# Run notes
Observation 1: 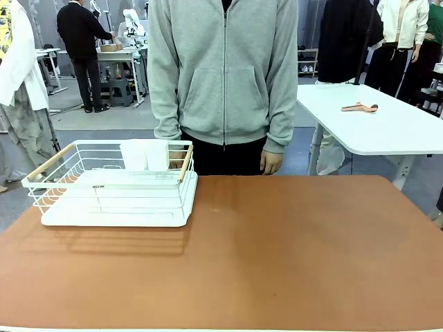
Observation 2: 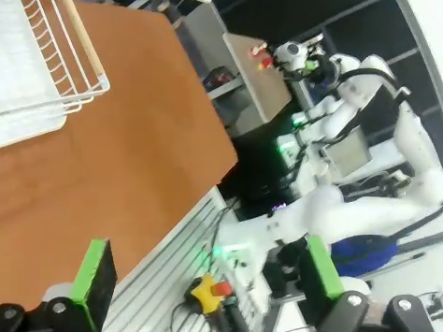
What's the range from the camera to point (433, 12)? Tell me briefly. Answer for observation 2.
Point (433, 12) sits 343.6 cm from the camera.
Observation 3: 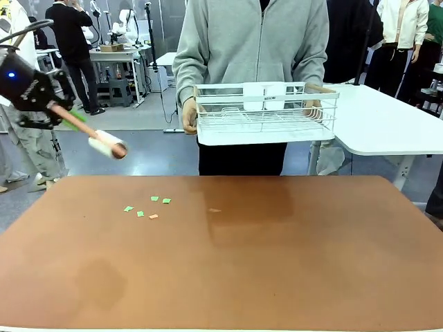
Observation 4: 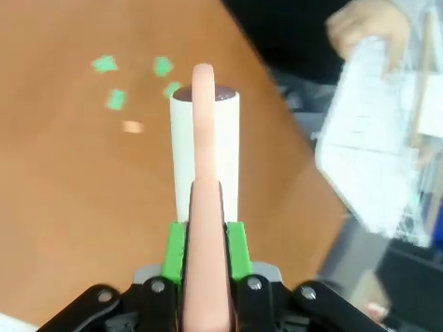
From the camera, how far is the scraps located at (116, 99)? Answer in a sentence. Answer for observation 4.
The scene depth at the scraps located at (116, 99) is 43.3 cm.
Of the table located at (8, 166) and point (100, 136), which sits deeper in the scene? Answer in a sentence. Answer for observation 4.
Of the table located at (8, 166) and point (100, 136), the one farther from the camera is point (100, 136).
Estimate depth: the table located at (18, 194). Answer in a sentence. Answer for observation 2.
The image puts the table located at (18, 194) at a depth of 43.1 cm.
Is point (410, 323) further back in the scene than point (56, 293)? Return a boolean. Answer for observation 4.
true
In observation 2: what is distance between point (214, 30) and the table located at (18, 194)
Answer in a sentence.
The segment joining point (214, 30) and the table located at (18, 194) has a length of 370.4 cm.
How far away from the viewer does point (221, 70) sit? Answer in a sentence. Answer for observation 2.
Seen from the camera, point (221, 70) lies at a depth of 231.6 cm.
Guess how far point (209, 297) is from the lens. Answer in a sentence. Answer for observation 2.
Seen from the camera, point (209, 297) lies at a depth of 79.9 cm.
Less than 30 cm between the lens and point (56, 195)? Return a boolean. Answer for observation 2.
false
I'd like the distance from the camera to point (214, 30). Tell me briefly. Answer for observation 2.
Point (214, 30) lies at roughly 375.1 cm from the camera.
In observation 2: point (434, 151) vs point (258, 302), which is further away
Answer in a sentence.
Of point (434, 151) and point (258, 302), the one farther from the camera is point (258, 302).
